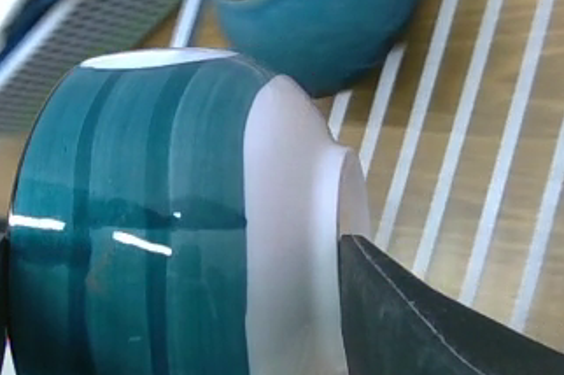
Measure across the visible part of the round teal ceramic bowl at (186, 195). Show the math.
True size ≈ 6.8 cm
Edge pixels: (9, 253), (337, 286)
Size in the image = √((337 − 9)² + (286 − 253)²) = 330 px
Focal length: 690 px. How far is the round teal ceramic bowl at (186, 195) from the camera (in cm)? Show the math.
Depth = focal length × true size ÷ size in the image = 690 × 6.8 ÷ 330 = 14.2 cm
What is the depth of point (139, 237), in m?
0.131
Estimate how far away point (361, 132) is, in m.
0.413
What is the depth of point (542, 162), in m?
0.333
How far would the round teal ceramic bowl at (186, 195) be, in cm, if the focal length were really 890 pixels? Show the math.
Depth = focal length × true size ÷ size in the image = 890 × 6.8 ÷ 330 = 18.3 cm
